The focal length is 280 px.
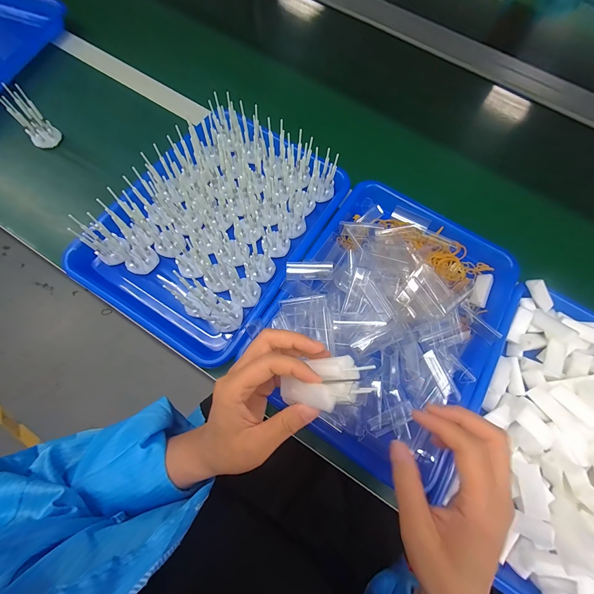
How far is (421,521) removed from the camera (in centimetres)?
19.1

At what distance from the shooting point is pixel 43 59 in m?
0.482

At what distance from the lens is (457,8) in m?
1.156

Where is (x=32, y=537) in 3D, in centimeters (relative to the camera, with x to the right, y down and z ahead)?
(-17.8, 16.2, 18.5)

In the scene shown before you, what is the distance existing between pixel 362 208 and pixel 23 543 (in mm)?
461

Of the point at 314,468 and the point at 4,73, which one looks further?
the point at 4,73

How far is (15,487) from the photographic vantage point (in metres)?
0.216

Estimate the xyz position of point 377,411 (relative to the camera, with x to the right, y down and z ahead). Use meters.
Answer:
(0.089, 0.126, 0.304)

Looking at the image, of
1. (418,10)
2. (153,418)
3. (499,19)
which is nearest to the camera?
(153,418)

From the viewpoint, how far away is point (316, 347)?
0.735ft

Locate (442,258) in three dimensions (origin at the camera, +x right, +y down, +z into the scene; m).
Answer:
(0.203, -0.053, 0.382)

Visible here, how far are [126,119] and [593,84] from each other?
166.7 centimetres

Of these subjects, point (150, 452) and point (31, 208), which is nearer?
point (150, 452)

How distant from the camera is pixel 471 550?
17.7 cm

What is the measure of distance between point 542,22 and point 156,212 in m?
1.710

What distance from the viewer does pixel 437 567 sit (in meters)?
0.180

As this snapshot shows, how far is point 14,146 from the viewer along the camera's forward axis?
1.352ft

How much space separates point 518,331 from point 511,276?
7.4cm

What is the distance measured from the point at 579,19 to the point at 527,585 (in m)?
1.739

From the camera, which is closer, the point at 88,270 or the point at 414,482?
the point at 414,482

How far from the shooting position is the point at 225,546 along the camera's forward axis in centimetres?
30.3

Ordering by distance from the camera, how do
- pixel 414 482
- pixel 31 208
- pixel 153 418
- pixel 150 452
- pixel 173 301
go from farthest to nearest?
pixel 31 208, pixel 173 301, pixel 153 418, pixel 150 452, pixel 414 482

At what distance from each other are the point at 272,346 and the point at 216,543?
0.252m
